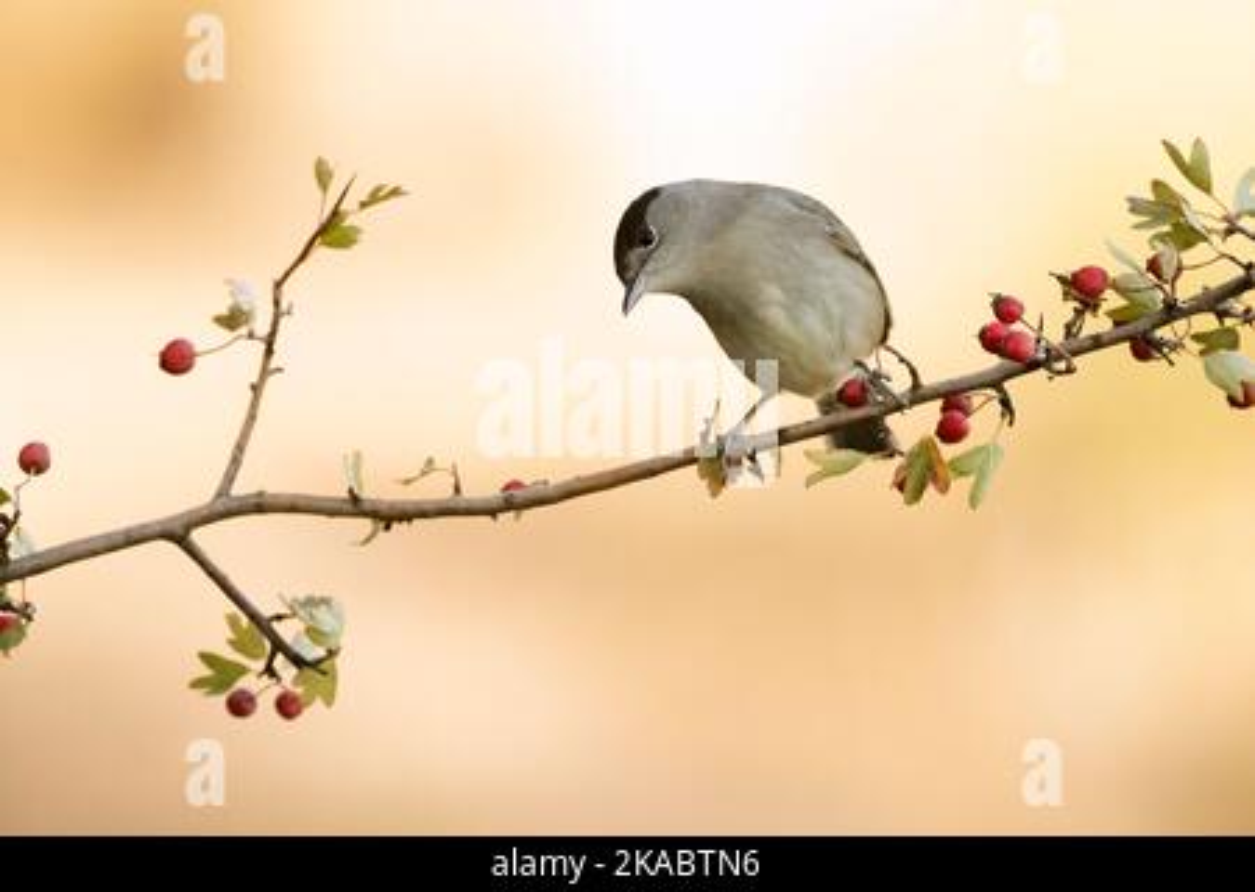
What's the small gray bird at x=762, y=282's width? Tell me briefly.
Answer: Approximately 2 inches.
